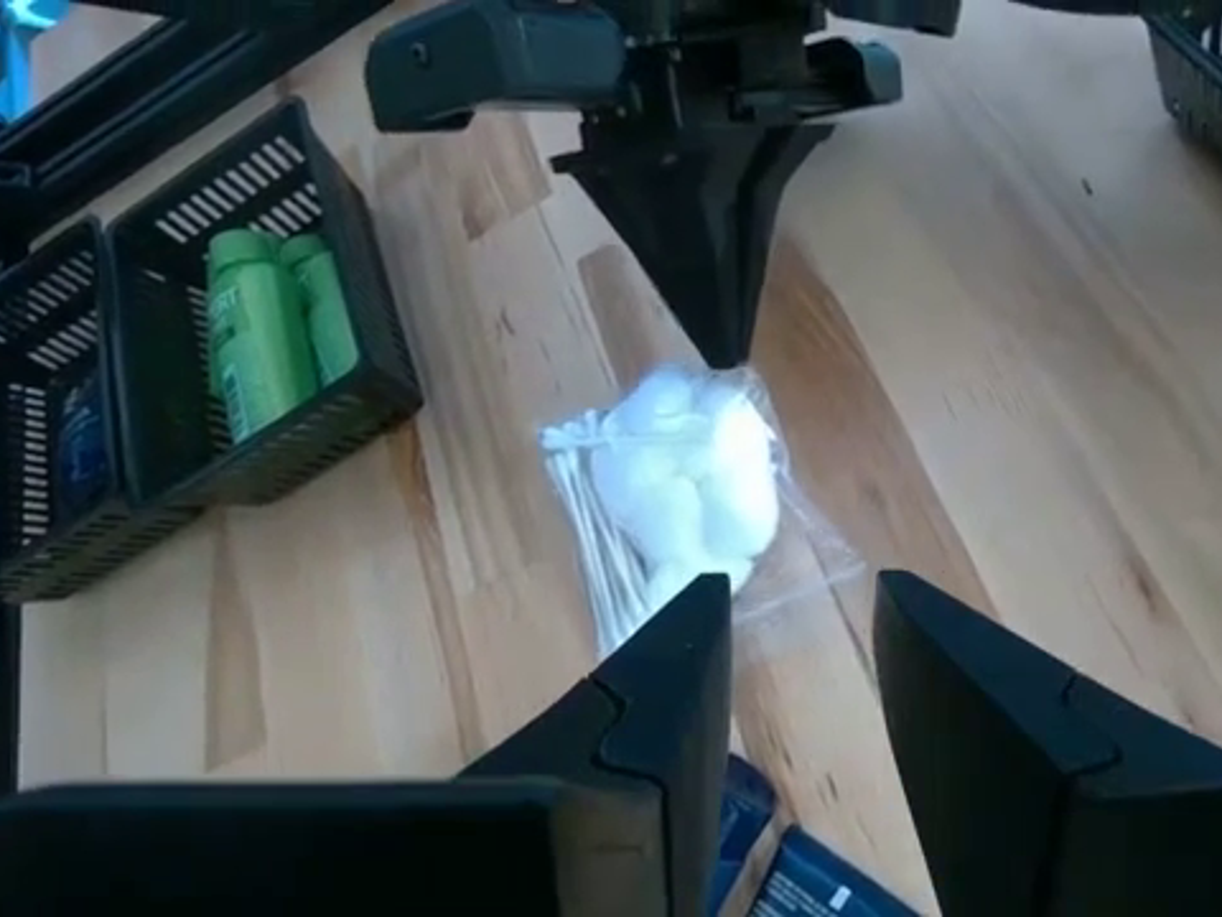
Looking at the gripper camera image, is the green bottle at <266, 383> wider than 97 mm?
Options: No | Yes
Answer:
No
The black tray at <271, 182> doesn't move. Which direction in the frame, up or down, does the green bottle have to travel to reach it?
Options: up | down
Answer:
up
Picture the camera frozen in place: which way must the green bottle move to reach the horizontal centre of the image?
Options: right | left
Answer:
right
